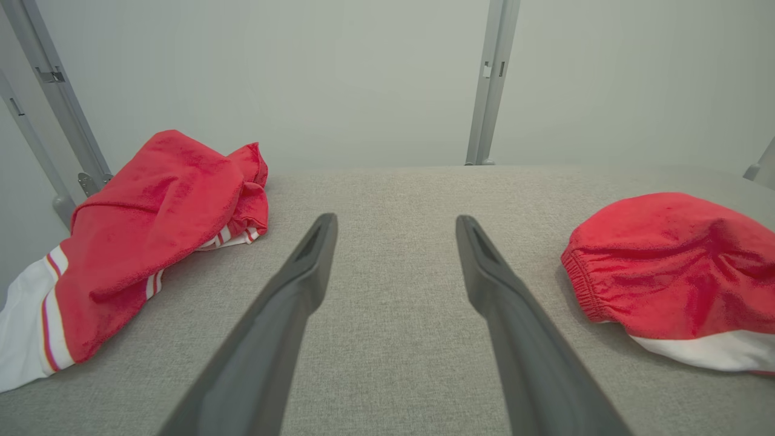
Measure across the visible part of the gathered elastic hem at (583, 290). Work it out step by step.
Physical size ~ 6.4 cm
Opposite edges: (565, 250), (597, 322)
Size in pixels = sqrt((597 - 565)**2 + (322 - 250)**2) = 79 px
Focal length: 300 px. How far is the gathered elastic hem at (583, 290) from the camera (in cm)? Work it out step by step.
Depth = focal length * physical size / size in pixels = 300 * 6.4 / 79 = 24.3 cm
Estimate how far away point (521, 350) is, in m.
0.063
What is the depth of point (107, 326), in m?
0.215
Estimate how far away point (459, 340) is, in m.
0.231
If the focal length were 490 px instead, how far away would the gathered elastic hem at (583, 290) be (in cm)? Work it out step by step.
Depth = focal length * physical size / size in pixels = 490 * 6.4 / 79 = 39.7 cm
